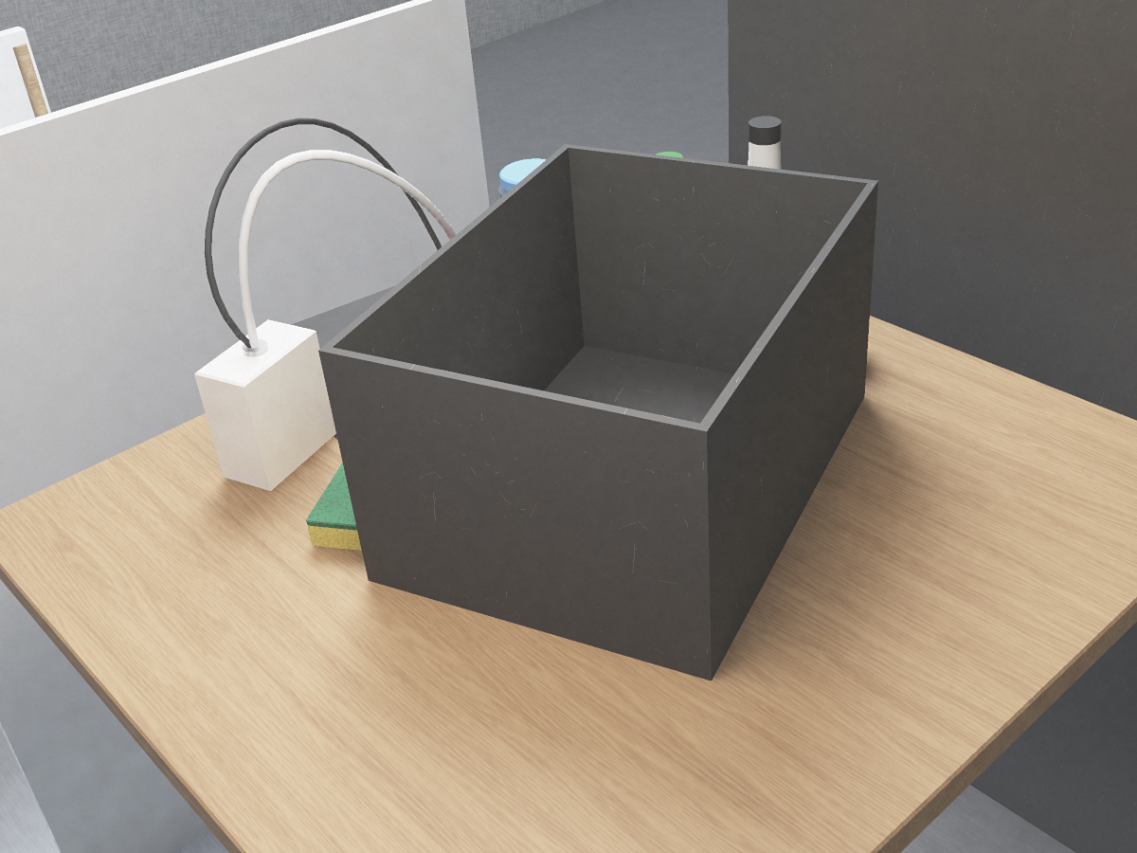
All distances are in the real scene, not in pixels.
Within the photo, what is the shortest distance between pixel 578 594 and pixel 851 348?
359 millimetres

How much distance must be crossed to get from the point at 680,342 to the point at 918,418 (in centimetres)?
24.2

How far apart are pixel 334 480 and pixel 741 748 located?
44.1cm

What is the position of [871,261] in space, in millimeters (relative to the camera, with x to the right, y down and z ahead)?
(267, -146, 1130)

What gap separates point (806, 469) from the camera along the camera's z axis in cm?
106.6

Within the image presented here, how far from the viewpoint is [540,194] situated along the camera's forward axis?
117.7cm

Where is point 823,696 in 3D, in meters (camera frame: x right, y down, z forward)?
(0.181, 0.191, 0.910)

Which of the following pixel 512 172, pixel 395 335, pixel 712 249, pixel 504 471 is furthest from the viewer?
pixel 512 172

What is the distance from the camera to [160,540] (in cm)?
111.8

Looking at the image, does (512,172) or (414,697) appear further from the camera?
(512,172)

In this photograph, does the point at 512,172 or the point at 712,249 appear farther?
the point at 512,172

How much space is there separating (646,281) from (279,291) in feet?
1.93

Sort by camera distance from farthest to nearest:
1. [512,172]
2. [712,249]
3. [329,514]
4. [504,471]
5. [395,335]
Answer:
[512,172], [712,249], [329,514], [395,335], [504,471]

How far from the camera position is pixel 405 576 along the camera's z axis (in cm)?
102.6

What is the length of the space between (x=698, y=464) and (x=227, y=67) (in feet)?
3.00

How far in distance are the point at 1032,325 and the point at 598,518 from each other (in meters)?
0.77

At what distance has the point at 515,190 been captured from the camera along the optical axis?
1.14 meters

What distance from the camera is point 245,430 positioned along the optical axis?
1.13 meters

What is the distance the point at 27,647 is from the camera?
1.59 metres

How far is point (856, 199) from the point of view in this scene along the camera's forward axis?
1105 mm

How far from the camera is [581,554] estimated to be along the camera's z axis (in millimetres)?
920

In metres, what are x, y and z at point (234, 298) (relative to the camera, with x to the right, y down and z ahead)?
(-0.415, -0.160, 1.594)

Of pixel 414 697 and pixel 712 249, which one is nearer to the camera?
pixel 414 697
